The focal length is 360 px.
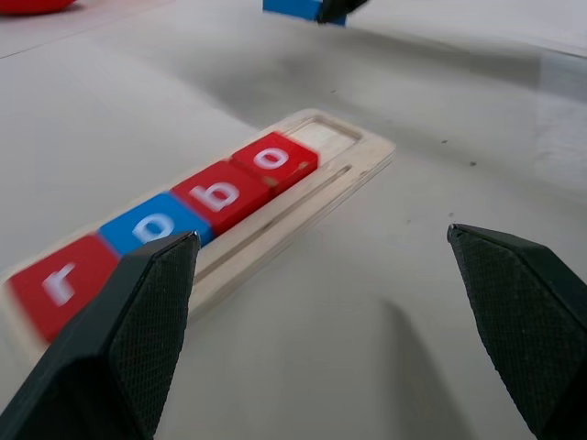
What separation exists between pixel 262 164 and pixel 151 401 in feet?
0.38

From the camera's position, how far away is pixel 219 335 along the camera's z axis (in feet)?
0.38

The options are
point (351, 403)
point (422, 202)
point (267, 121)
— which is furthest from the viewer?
point (267, 121)

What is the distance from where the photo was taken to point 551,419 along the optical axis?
6.2 centimetres

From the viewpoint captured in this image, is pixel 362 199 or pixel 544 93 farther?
pixel 544 93

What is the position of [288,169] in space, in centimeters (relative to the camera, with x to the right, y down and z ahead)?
(-0.3, -2.3, 16.4)

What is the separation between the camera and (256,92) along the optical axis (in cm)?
23.2

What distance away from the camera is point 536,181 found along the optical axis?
17.5 centimetres

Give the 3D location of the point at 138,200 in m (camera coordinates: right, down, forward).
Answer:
(-0.068, -0.009, 0.157)

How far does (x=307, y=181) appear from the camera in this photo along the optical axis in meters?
0.17

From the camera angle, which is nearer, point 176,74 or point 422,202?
point 422,202

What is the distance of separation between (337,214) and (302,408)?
8.2 centimetres

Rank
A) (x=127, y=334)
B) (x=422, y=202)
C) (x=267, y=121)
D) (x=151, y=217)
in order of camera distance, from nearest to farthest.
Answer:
(x=127, y=334)
(x=151, y=217)
(x=422, y=202)
(x=267, y=121)

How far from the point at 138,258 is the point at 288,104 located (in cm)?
16.9

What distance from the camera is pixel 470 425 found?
3.79 inches

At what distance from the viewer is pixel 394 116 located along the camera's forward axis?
0.706 feet

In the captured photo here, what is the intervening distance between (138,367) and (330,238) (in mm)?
96

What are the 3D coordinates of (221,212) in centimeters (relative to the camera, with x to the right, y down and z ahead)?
(-2.9, -0.3, 14.4)

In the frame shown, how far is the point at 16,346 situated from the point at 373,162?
0.16m

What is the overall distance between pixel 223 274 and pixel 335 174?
0.247 feet

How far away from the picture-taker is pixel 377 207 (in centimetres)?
16.1

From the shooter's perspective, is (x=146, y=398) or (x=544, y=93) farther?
(x=544, y=93)

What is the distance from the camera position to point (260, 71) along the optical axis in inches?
9.90
